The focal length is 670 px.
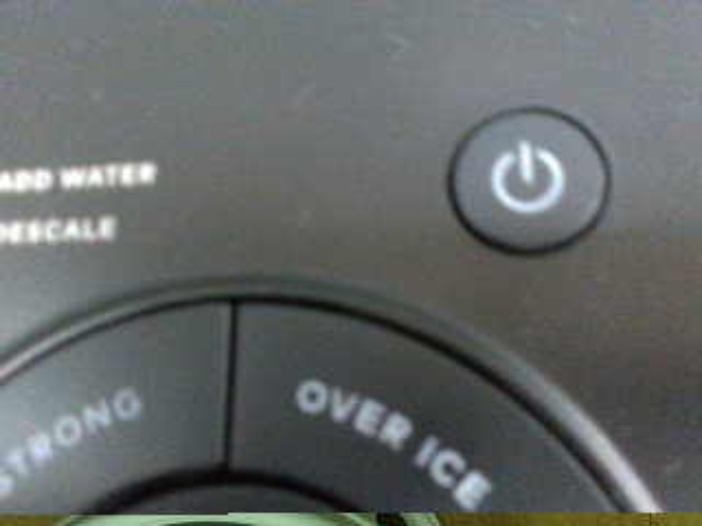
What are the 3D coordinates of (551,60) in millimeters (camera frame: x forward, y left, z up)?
(56, -16, 17)

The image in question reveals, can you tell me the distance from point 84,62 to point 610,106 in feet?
0.15

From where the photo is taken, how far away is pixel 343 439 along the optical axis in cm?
5.0

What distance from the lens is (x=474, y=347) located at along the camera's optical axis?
5.1 cm

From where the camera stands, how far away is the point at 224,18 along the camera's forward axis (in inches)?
2.40

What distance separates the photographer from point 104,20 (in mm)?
63

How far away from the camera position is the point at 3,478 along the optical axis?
0.05 metres

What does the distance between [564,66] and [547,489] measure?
33 millimetres

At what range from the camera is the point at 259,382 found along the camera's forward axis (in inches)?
2.02

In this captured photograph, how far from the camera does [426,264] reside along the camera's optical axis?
5.3 centimetres

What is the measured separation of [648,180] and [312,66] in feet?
0.10

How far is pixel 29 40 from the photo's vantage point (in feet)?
0.21

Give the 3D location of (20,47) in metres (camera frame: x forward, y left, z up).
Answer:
(0.063, 0.032, 0.020)

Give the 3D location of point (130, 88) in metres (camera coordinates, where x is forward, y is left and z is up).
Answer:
(0.061, 0.021, 0.016)

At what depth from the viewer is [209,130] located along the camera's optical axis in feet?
0.19

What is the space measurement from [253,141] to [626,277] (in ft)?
0.11
